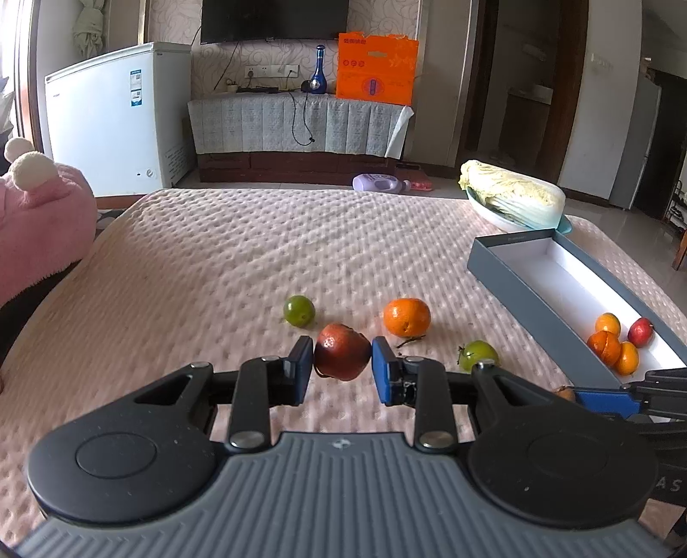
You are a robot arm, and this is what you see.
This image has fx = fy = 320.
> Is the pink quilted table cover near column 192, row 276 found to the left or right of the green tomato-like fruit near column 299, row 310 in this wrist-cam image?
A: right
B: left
B
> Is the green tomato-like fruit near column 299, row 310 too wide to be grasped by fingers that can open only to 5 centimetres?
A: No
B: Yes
A
